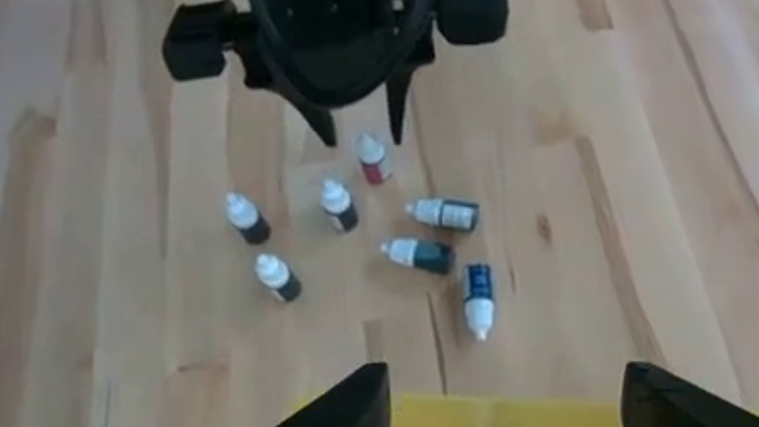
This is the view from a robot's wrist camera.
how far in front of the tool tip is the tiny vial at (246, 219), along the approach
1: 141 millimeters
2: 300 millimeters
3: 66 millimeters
2
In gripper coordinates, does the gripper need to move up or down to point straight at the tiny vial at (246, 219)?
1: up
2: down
2
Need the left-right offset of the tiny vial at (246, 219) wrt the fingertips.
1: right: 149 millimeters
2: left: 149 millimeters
2
